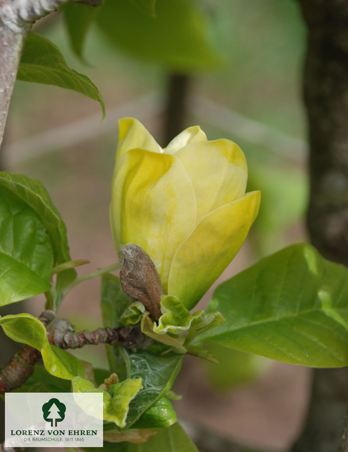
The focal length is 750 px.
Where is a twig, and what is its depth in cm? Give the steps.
Position in the image: (95, 337)
Endpoints: (47, 334), (150, 339)
Size in pixels = sqrt((150 - 47)^2 + (339 - 334)^2) = 103 px
Real size: about 4.2 cm
Depth = focal length * real size / size in pixels = 750 * 4.2 / 103 = 30.6 cm
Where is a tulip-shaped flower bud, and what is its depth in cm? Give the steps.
Position in the image: (181, 204)
Endpoints: (135, 119), (210, 284)
Size in pixels = sqrt((210 - 135)^2 + (284 - 119)^2) = 181 px
Real size: about 6.9 cm
Depth = focal length * real size / size in pixels = 750 * 6.9 / 181 = 28.6 cm
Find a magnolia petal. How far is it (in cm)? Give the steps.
Position in the image: (152, 205)
Endpoints: (144, 149), (165, 290)
Size in pixels = sqrt((165 - 144)^2 + (290 - 149)^2) = 143 px
Real size: about 5.4 cm
Depth = focal length * real size / size in pixels = 750 * 5.4 / 143 = 28.3 cm
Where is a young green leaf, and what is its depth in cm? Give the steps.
Position in the image: (154, 443)
Endpoints: (83, 450), (190, 439)
Size in pixels = sqrt((190 - 83)^2 + (450 - 439)^2) = 108 px
Real size: about 4.6 cm
Depth = focal length * real size / size in pixels = 750 * 4.6 / 108 = 31.9 cm
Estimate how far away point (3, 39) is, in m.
0.264
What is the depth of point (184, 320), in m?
0.288
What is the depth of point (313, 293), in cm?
33.6
